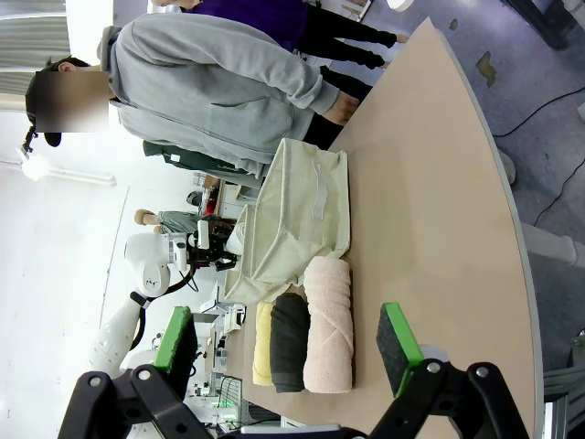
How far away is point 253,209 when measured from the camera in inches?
33.98

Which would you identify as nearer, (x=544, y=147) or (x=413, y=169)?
(x=413, y=169)

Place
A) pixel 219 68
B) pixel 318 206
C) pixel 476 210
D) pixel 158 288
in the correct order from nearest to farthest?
pixel 476 210 → pixel 318 206 → pixel 219 68 → pixel 158 288

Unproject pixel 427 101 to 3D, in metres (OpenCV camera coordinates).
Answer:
(0.191, -0.177, 0.425)

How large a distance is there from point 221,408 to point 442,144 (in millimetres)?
2244

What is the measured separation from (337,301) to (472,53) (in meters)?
1.515

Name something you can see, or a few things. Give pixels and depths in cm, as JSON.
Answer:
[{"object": "table", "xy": [439, 210], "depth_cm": 37.6}]

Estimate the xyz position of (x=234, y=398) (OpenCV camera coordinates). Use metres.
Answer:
(-0.438, 1.276, 2.211)

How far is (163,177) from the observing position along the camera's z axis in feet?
15.178

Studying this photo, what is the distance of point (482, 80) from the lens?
126.6cm

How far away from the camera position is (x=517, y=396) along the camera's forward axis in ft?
0.710

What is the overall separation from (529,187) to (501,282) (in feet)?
3.321

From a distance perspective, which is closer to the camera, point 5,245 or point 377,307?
point 377,307

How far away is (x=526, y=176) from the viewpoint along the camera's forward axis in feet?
3.337

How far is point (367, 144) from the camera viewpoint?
585mm

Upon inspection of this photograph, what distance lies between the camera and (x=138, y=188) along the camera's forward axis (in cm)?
485.6

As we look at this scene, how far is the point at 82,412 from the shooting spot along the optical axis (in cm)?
6.6

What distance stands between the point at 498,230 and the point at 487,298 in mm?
68
